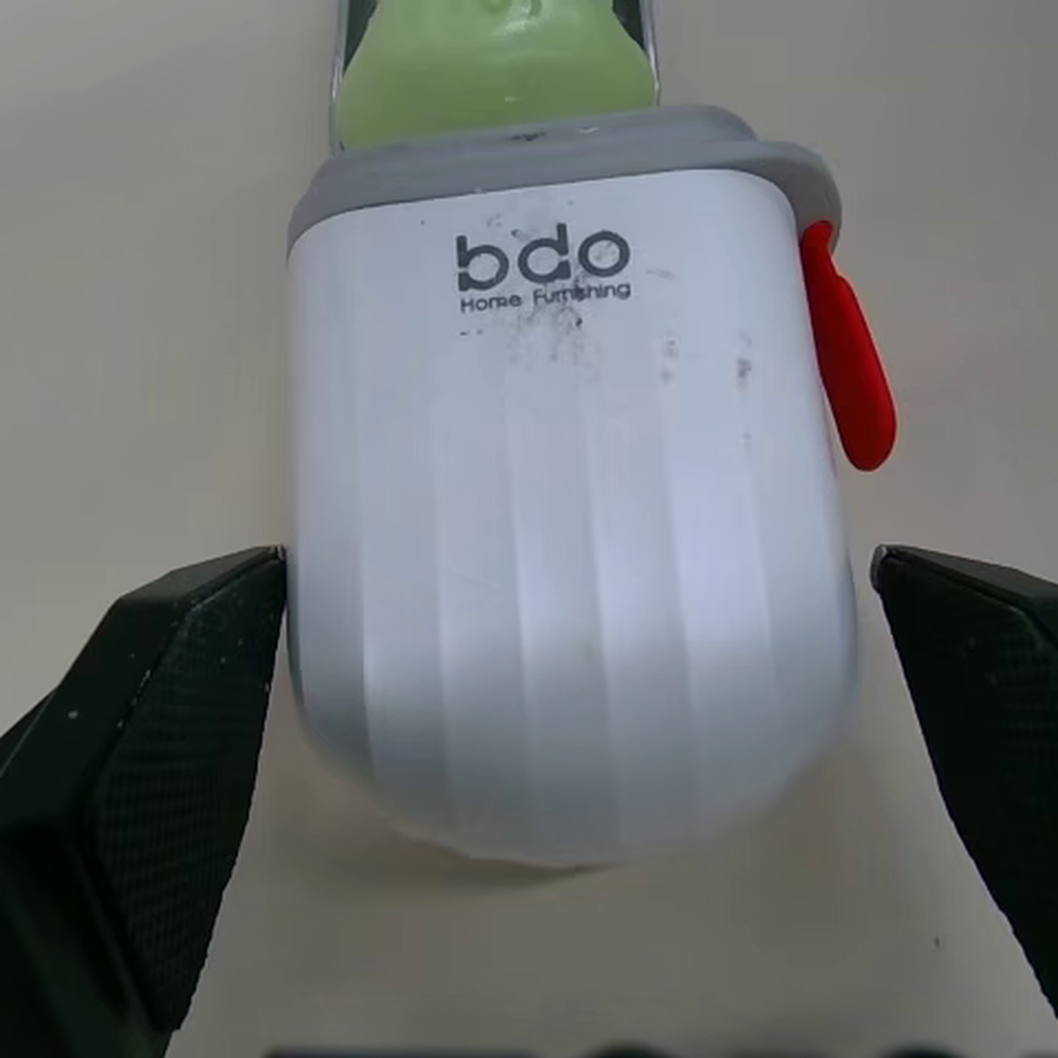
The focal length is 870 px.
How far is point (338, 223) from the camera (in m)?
0.097
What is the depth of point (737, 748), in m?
0.080
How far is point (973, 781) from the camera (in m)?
0.079
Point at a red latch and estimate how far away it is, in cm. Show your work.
Position in the image: (849, 362)
Opposite edges: (811, 227), (880, 466)
Span in the image = sqrt((880 - 811)**2 + (466 - 227)**2) = 249 px
True span ~ 3.1 cm
Depth = focal length * true span / span in the image = 870 * 3.1 / 249 = 10.8 cm
